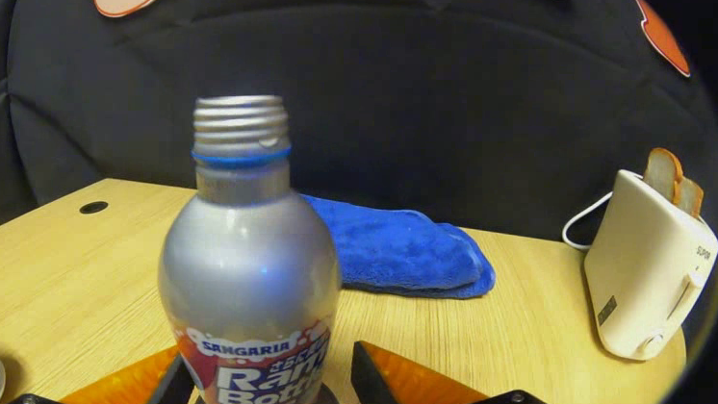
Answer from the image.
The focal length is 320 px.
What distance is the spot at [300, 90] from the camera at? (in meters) 0.345 m
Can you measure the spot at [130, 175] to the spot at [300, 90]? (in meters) 0.405 m
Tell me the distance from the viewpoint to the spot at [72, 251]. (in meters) 0.259 m
